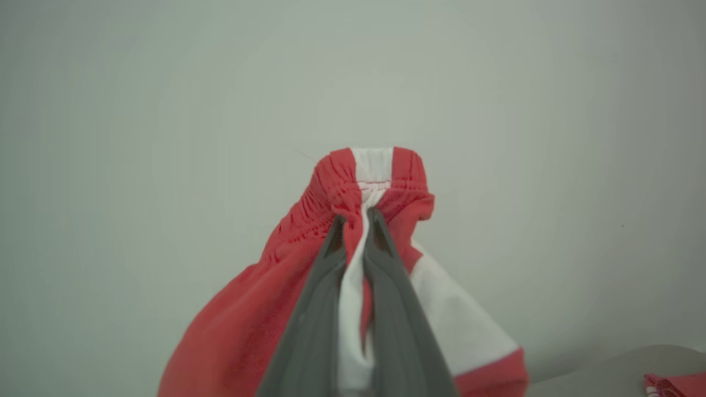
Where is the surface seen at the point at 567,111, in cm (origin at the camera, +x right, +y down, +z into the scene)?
(37.2, -17.2, 45.2)

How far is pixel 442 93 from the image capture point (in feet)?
1.284

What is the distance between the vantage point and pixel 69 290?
31.5 cm

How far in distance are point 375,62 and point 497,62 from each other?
0.197 metres

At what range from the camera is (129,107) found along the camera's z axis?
0.299 m

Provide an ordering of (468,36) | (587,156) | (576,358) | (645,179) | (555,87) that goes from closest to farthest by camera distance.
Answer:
(468,36), (555,87), (587,156), (645,179), (576,358)

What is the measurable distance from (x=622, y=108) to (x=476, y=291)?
1.467 feet

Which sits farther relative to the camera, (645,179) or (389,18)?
(645,179)

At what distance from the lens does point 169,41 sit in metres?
0.310

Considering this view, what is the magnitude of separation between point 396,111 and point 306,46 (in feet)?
0.482

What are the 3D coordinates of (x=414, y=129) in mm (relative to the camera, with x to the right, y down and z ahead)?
(89, -118, 391)

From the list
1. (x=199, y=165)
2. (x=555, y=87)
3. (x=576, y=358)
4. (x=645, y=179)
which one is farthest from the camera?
(x=576, y=358)

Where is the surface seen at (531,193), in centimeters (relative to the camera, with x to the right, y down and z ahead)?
(31.4, -3.0, 46.5)

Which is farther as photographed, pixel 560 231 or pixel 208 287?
pixel 560 231

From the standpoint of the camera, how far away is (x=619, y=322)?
62.5cm

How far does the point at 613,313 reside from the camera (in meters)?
0.607

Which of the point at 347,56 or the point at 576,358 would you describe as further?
the point at 576,358

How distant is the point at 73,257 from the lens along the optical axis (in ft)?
1.017

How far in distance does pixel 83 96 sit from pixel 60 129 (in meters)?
0.047

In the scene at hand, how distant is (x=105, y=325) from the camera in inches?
13.18

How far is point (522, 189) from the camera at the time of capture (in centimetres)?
45.9

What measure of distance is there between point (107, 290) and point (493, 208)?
0.578 m

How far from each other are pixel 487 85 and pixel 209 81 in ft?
1.295
